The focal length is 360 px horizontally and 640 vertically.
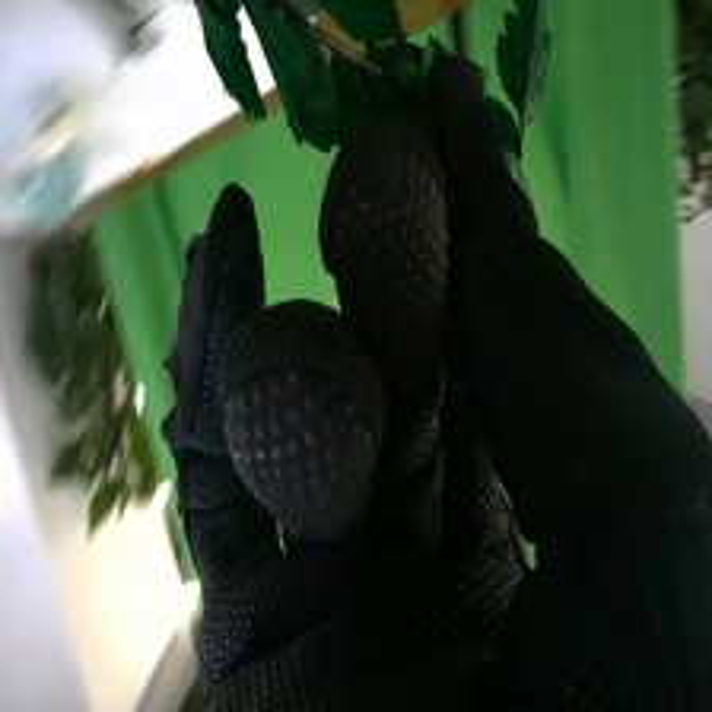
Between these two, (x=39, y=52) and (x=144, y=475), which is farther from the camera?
(x=144, y=475)

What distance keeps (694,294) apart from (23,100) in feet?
10.741

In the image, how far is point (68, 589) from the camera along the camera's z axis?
250.7 cm

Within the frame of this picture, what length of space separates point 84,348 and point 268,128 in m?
2.216

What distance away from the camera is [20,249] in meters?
2.359

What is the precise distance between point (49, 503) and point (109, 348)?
700 millimetres

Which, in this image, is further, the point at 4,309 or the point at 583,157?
the point at 4,309

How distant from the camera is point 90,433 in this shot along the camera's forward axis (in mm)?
2651

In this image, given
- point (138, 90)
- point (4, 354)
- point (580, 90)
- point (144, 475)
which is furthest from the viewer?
point (144, 475)

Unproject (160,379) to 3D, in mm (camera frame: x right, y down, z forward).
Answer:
(-751, 55, 1347)

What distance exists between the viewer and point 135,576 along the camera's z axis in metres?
2.982

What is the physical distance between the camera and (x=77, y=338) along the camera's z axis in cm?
258.8

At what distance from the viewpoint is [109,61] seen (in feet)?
0.732

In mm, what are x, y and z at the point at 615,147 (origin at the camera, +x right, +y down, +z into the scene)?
(810, -368, 1129)

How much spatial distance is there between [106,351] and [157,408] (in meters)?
1.780

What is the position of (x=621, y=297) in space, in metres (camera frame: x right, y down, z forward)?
(0.866, -0.105, 1.178)

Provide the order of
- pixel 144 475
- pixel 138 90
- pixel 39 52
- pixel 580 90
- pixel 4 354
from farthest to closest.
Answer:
pixel 144 475
pixel 4 354
pixel 580 90
pixel 138 90
pixel 39 52

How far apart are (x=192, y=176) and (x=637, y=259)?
1522 mm

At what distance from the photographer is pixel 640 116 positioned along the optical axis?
1.112m

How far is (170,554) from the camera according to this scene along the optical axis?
10.808 feet

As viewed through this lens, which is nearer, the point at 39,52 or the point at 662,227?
the point at 39,52

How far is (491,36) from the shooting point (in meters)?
1.105

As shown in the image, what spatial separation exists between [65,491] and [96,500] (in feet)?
0.655
